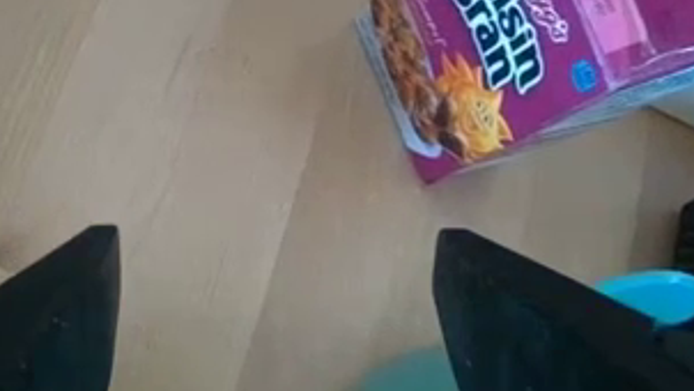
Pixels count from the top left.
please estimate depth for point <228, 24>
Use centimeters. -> about 28 centimeters
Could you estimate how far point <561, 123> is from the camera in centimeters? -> about 21 centimeters
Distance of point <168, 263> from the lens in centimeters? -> about 26 centimeters
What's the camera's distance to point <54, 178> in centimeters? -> about 25 centimeters
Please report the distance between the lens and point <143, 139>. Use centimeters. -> about 26 centimeters
